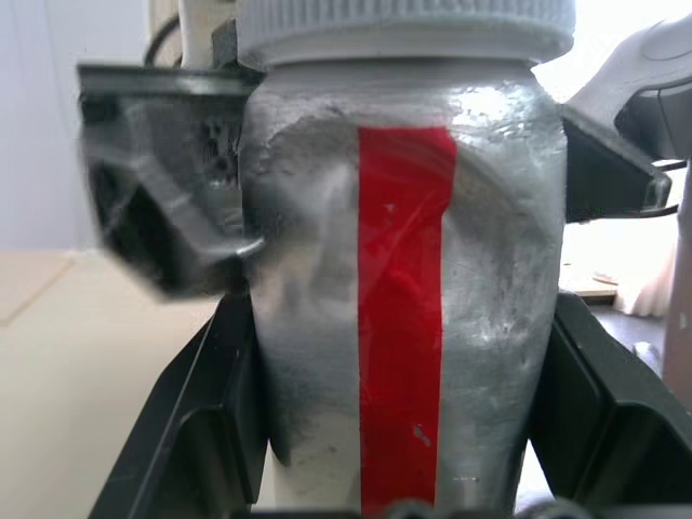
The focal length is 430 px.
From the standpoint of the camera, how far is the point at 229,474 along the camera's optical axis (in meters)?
0.061

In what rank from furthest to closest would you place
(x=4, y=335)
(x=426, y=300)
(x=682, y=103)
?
(x=4, y=335) → (x=682, y=103) → (x=426, y=300)

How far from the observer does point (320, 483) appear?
0.069 metres

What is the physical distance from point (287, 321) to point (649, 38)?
243mm

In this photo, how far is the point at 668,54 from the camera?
194 mm

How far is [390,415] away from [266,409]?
22 millimetres

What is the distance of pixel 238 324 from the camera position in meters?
0.070

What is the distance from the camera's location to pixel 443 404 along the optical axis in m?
0.060

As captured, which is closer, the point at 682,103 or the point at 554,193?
the point at 554,193

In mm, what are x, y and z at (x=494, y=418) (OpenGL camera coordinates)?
(22, -24, -64)

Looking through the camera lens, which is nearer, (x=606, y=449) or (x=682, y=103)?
(x=606, y=449)

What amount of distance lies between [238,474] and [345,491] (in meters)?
0.017

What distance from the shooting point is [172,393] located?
0.197ft

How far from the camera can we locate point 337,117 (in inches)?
2.17

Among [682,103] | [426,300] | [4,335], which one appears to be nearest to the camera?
[426,300]

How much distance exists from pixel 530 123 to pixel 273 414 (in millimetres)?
59

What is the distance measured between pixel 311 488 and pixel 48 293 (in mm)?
449

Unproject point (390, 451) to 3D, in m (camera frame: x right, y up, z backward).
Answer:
(0.007, -0.028, -0.063)

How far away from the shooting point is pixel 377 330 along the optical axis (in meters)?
0.057

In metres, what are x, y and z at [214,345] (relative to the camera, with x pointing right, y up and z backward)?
(-0.020, -0.013, -0.066)

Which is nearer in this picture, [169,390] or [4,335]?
[169,390]

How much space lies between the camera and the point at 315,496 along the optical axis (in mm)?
70
